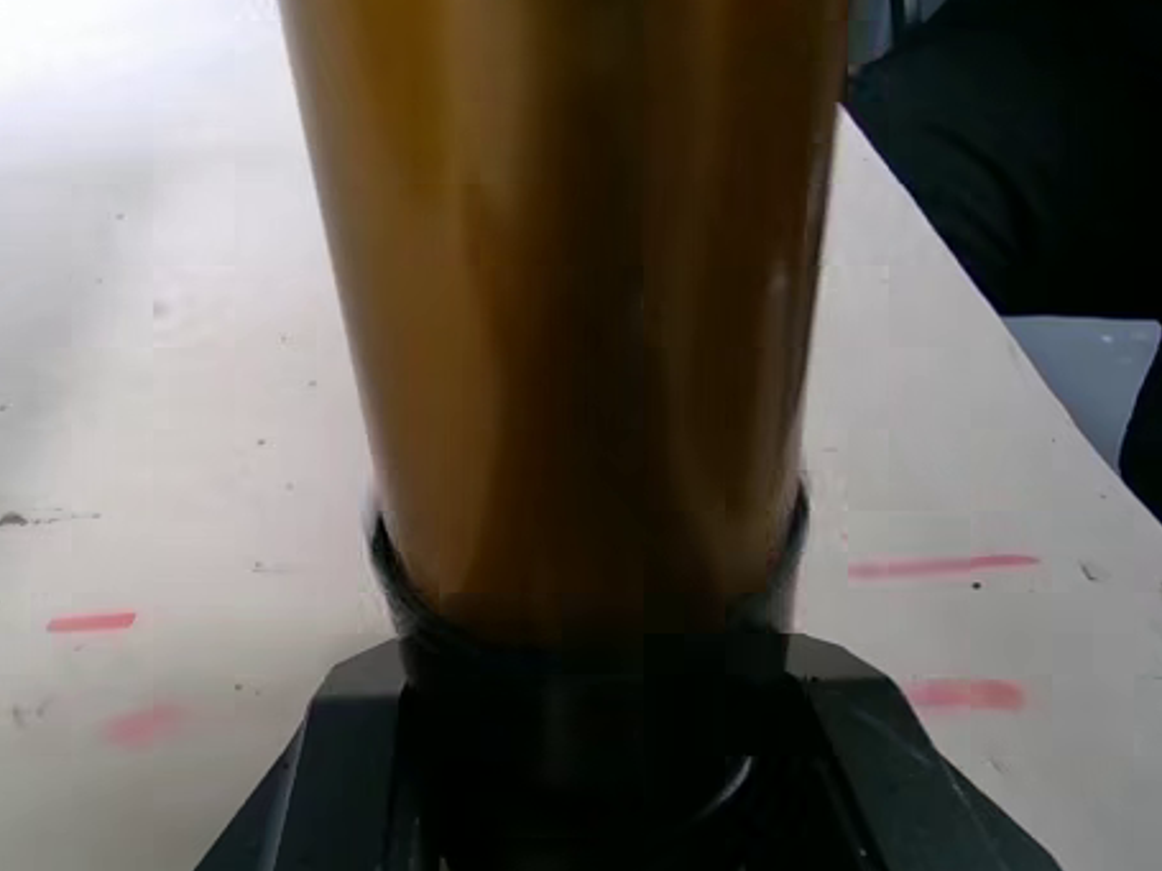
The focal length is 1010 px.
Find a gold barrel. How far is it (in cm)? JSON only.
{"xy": [573, 494], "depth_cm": 5.7}
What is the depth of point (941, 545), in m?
0.121
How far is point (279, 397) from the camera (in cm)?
15.2
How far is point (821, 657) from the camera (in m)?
0.080
